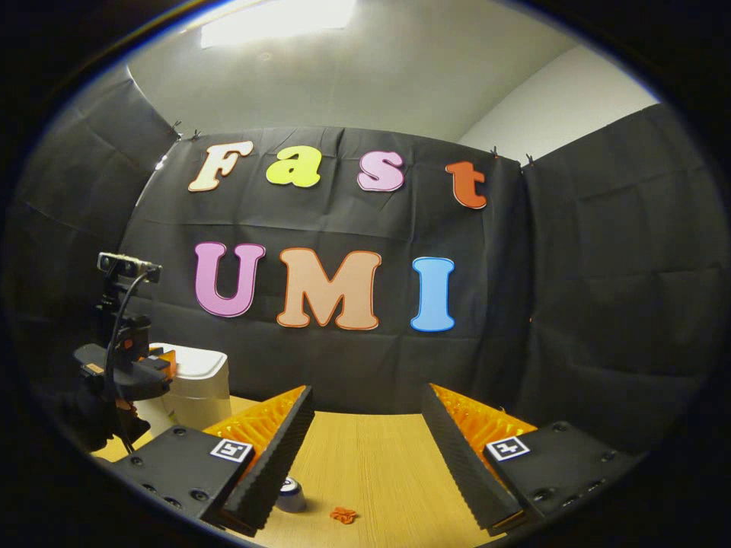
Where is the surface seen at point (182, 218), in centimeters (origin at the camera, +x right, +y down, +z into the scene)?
(-75.2, -28.8, 81.0)

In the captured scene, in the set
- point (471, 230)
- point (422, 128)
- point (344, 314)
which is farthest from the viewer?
point (422, 128)

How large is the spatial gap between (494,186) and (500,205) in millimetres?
130

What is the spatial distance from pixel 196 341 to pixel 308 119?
8.884 ft

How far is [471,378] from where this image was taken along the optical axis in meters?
0.772

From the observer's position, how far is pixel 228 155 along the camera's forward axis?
2.990 feet

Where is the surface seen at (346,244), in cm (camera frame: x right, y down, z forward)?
(-6.2, -11.5, 84.1)

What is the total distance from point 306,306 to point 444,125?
106.08 inches

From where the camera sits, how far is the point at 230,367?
716 millimetres

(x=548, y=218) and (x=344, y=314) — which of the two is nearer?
(x=344, y=314)

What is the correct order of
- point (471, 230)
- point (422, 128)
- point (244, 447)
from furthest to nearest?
point (422, 128), point (471, 230), point (244, 447)

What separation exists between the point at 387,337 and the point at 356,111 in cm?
259.2

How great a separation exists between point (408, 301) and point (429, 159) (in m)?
0.725

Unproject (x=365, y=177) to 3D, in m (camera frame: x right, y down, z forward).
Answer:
(0.000, -0.437, 0.931)

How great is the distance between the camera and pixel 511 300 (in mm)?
870

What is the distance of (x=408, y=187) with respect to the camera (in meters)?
0.934

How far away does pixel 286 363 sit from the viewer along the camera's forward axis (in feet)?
2.418

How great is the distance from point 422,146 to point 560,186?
27.58 inches

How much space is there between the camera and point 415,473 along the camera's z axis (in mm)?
367

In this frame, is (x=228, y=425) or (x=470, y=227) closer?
(x=228, y=425)

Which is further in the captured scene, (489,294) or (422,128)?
(422,128)

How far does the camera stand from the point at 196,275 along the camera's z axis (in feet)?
2.516

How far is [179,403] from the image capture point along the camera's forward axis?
24.7 centimetres
